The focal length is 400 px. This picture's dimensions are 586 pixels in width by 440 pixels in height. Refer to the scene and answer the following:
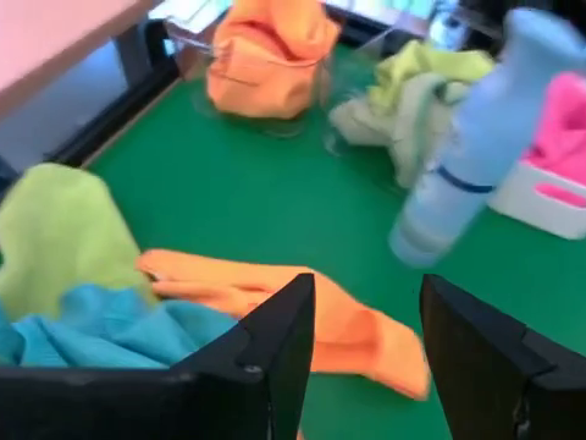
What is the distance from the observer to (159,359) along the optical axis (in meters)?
0.249

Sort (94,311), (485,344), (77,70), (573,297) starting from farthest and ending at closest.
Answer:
(77,70)
(573,297)
(94,311)
(485,344)

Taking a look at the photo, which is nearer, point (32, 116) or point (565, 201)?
point (565, 201)

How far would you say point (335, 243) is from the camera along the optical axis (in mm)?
398

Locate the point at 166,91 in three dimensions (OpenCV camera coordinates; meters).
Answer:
(-0.158, -0.162, 0.509)

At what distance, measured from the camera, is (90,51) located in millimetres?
541

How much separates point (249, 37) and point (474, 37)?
0.320 m

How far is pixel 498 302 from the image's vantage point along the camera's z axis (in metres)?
0.376

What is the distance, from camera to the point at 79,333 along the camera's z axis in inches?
9.88

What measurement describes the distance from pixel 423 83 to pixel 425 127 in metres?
0.045

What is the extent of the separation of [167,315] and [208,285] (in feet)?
0.212

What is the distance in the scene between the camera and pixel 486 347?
0.064 meters

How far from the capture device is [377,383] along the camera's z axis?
0.323 m

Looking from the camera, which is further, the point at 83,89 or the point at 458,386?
the point at 83,89

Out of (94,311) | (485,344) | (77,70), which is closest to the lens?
(485,344)

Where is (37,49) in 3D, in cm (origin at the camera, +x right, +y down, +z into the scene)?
(-30.9, -20.7, 50.0)

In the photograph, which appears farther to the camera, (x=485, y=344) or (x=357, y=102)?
(x=357, y=102)

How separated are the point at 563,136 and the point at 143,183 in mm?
481

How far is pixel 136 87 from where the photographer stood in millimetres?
486

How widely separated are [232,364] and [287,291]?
0.033 metres

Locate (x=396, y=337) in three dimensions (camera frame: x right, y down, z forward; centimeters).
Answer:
(7.6, 8.7, 28.5)

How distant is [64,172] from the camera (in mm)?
390

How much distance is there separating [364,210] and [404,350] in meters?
0.173
